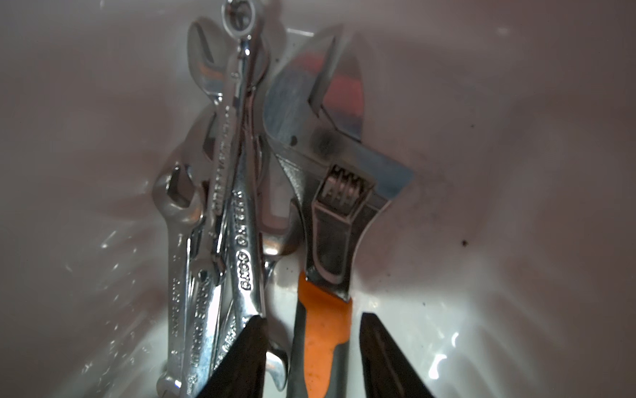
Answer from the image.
1. What distance separates the single adjustable wrench near (337, 219) from the camera (inches)? Tell me briefly.
Its depth is about 3.8 inches.
2. Need depth of point (397, 254) from the camera. Report lengths in inches. Tell me briefly.
That's 4.2 inches.
3. Would you say point (354, 206) sits under 5.6 inches away from the camera? Answer yes or no.
Yes.
4. How far from the single adjustable wrench near (337, 219) is point (354, 206) (inches)? Tell me briefly.
approx 0.3 inches
5. Estimate the distance from the camera to point (362, 193). Report lengths in inches. Tell me briefly.
It's about 3.7 inches away.
6. Report the depth value at point (261, 245). Report lengths in inches. Tell me briefly.
The camera is 4.1 inches from point (261, 245).
7. Distance of point (397, 254) relative to point (288, 199) (inches)? Tell me briefly.
They're about 2.1 inches apart.
